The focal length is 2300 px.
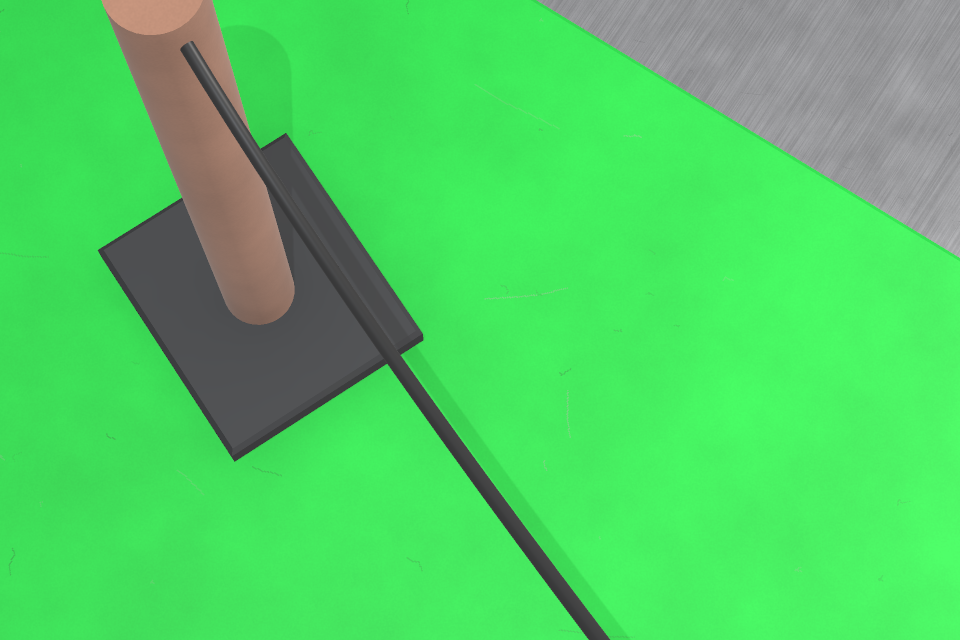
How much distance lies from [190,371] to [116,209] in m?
0.080

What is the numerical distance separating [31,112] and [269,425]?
0.169 meters

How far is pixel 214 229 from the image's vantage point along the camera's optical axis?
2.558 feet

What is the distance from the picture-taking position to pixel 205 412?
89.7 centimetres

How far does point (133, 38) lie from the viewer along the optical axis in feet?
2.007

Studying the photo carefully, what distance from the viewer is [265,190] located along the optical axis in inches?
30.83

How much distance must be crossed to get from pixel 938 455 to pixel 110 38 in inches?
14.85

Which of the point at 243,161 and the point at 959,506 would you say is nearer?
the point at 243,161

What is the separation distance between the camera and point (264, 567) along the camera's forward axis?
2.938ft

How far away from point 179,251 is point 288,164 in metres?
0.056

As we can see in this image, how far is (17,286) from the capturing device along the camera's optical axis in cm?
92.4

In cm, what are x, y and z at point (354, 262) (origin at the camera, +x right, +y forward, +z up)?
(-5.0, 91.1, 2.3)

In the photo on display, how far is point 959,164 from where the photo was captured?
1789 mm

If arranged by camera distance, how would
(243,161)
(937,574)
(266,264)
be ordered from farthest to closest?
(937,574) > (266,264) > (243,161)

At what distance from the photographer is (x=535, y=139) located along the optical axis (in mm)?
940

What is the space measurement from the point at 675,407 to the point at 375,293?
0.417 ft

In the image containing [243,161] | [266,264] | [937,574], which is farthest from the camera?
[937,574]

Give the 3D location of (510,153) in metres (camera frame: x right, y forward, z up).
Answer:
(0.012, 0.938, 0.068)

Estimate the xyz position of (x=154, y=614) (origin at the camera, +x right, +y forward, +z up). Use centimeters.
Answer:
(-12.6, 89.1, -11.4)

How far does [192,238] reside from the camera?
91.3 centimetres

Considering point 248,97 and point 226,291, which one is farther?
point 248,97

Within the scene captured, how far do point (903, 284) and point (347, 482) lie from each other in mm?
237
